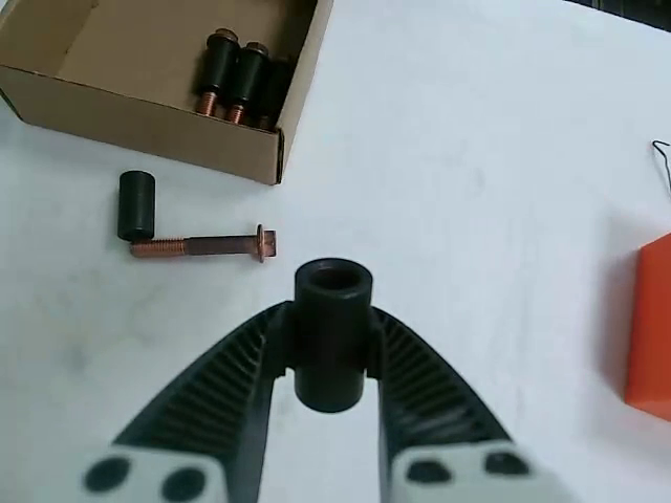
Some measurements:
Seen from the camera, of the loose sleeve at (x=137, y=205) and pixel (x=283, y=58) the further one is pixel (x=283, y=58).
Looking through the camera, the black sleeve at (x=332, y=315) is about 12.3 cm away.
The distance separating the loose sleeve at (x=137, y=205) and the black sleeve at (x=332, y=315) is roughly 16.0 cm.
Between the loose bolt at (x=204, y=246) and pixel (x=283, y=58), the distance is 12.5 cm.
From pixel (x=266, y=31) to pixel (x=594, y=44) it is 24.1 cm.
The Euclidean distance from pixel (x=454, y=267) to pixel (x=577, y=299) measures 7.4 cm.
The estimated depth of the loose bolt at (x=204, y=246) from the camera is 24.3 cm.
Pixel (x=544, y=330) is at a depth of 26.3 cm.
